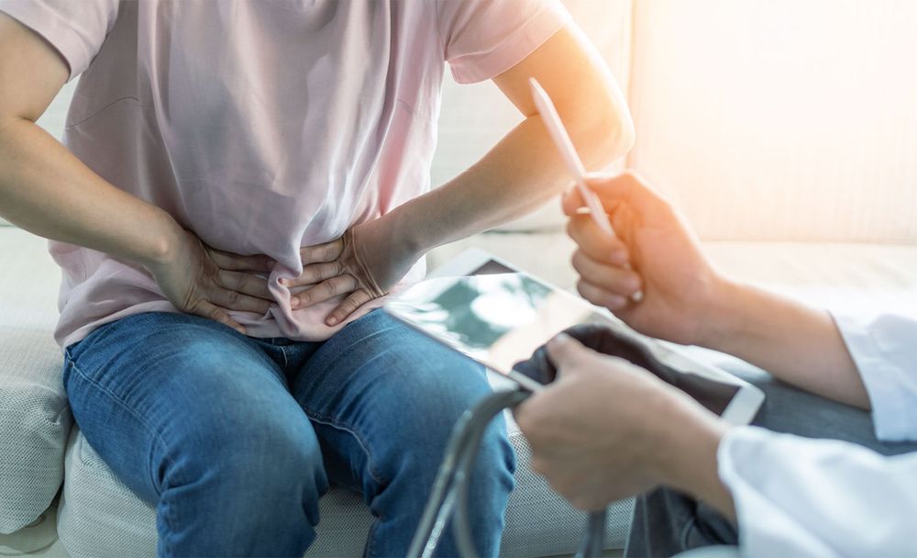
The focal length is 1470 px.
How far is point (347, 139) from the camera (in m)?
1.133
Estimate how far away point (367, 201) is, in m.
1.192
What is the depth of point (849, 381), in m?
0.931
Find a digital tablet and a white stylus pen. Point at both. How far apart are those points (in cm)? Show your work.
Digital tablet: pixel (534, 318), depth ~ 97.8 cm
White stylus pen: pixel (572, 160), depth ~ 92.8 cm
Difference across the image ~ 10.4 cm
Depth difference = 97.8 - 92.8 = 5.0 cm
Straight-line distance = sqrt(difference across the image**2 + depth difference**2) = sqrt(10.4**2 + 5.0**2) = 11.5 cm
